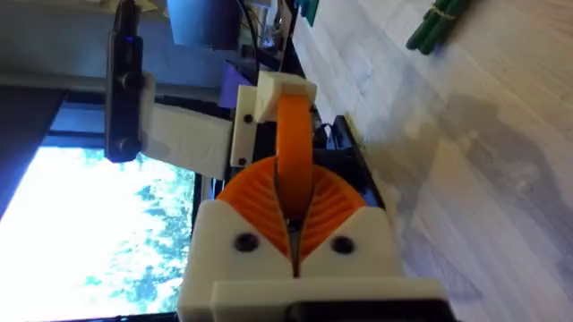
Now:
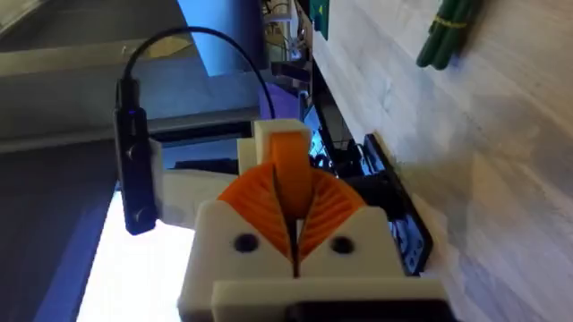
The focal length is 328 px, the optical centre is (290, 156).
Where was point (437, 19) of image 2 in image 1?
[433, 7]
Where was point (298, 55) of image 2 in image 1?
[271, 44]
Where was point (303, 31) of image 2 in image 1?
[280, 21]
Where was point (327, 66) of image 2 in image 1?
[306, 51]
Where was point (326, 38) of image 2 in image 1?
[311, 25]
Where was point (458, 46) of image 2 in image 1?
[443, 36]
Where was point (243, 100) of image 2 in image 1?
[201, 79]
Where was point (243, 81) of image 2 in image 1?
[207, 60]
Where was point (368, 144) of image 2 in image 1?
[338, 124]
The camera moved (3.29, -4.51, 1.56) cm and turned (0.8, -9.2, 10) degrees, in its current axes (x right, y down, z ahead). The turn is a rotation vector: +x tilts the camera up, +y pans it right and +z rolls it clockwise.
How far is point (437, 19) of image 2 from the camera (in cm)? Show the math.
In image 1: (433, 7)
Lens distortion: small
With the camera's turn undone = (433, 7) rotated by (-0.8, 9.2, -10) degrees = (468, -28)
Parallax in y = -28 - 19 = -47 px
Pixels from centre = -28 - 156 = -184 px
Depth = (focal length × move down - pixels from centre × move ahead) / parallax = (328 × (-4.51) - (-184) × 1.56) / (-47) = (-1479.28 - (-287.04)) / (-47) = -1192.24 / (-47) = 25.4 cm
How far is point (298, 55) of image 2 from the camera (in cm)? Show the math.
In image 1: (271, 44)
Lens distortion: small
With the camera's turn undone = (271, 44) rotated by (-0.8, 9.2, -10) degrees = (305, 50)
Parallax in x = 305 - 298 = 7 px, too small to triangulate
Depth by eye ≈ 167.4 cm
